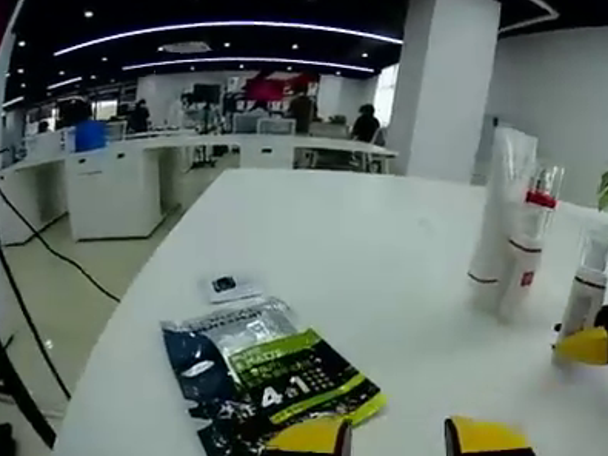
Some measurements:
Relative to the camera, the surface at (x=285, y=418) sits at a depth of 6.7in.
Measured from the camera, the surface at (x=134, y=182) is 90.8in away.
Between the surface at (x=342, y=142) and the surface at (x=187, y=216), the more distant from the lens is the surface at (x=342, y=142).
When the surface at (x=220, y=185) and the surface at (x=351, y=219) are compared by camera distance, the farther is the surface at (x=220, y=185).
